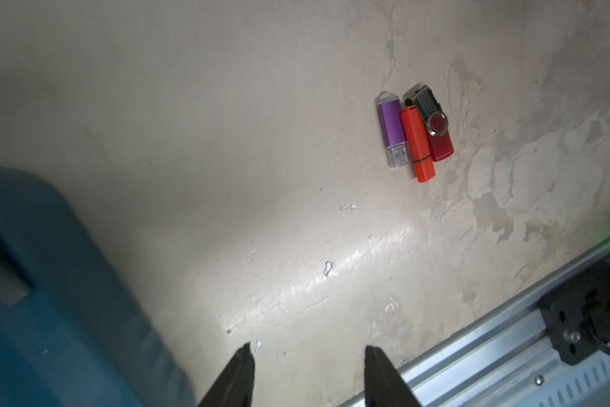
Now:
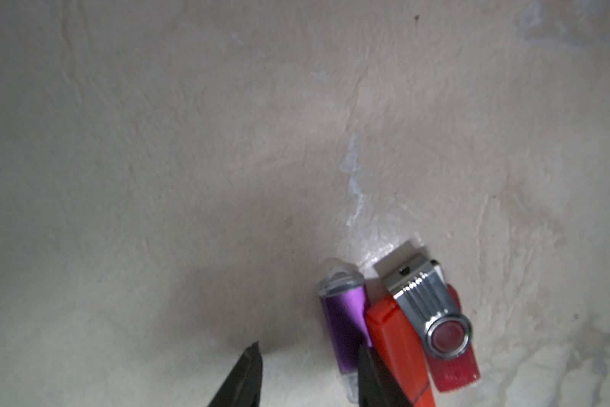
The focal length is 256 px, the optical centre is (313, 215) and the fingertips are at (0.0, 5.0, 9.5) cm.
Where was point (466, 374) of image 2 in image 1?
[447, 150]
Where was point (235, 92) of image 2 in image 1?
[342, 9]
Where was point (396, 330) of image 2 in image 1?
[414, 117]
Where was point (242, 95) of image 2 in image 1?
[345, 11]
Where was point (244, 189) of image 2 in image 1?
[344, 54]
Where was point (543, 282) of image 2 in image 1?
[477, 110]
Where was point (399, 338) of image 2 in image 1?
[416, 122]
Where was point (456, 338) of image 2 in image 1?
[441, 125]
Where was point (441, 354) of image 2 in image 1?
[435, 132]
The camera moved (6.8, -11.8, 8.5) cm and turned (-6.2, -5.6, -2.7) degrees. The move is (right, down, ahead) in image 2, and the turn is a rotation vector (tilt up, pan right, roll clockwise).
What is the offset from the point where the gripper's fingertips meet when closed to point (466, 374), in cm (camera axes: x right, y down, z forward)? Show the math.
In image 1: (447, 150)
Lens distortion: small
With the camera's turn undone = (447, 150) rotated by (6.2, 5.6, 2.7) degrees = (490, 122)
Shift in y = 122 - 374 = -252 px
Pixels from centre = 122 - 215 = -93 px
Depth = (focal length * move down - pixels from centre * move ahead) / shift = (256 * (-11.8) - (-93) * 8.5) / (-252) = (-3020.8 - (-790.5)) / (-252) = -2230.3 / (-252) = 8.9 cm
Right of the camera ≈ 5.3 cm
Down from the camera ≈ 5.1 cm
Offset = (right, down, depth) - fingertips = (5.3, 5.1, 8.9) - (0.0, 5.0, 9.5) = (5.3, 0.1, -0.6) cm
Between the fingers? no
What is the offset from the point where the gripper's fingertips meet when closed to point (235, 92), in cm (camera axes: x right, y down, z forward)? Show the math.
In image 1: (342, 9)
Lens distortion: small
With the camera's turn undone = (342, 9) rotated by (6.2, 5.6, 2.7) degrees = (384, -43)
Shift in x = 384 - 235 = 149 px
Pixels from centre = 384 - 313 = 71 px
Depth = (focal length * move right - pixels from centre * move ahead) / shift = (256 * 6.8 - 71 * 8.5) / 149 = (1740.8 - 603.5) / 149 = 1137.3 / 149 = 7.6 cm
Right of the camera ≈ -2.3 cm
Down from the camera ≈ -3.5 cm
Offset = (right, down, depth) - fingertips = (-2.3, -3.5, 7.6) - (0.0, 5.0, 9.5) = (-2.3, -8.5, -1.9) cm
Between the fingers? no
